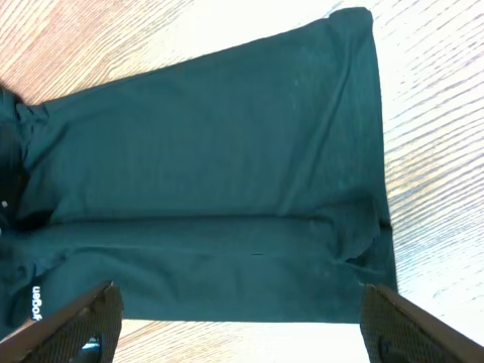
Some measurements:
Is the arm lined up on the black fabric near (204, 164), give or take 2 inches? Answer in JSON.
=> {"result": false}
What forward distance along the tool axis separates the fingertips from the black fabric? (in inches) Answer in JSON.
=> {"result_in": 10.1}
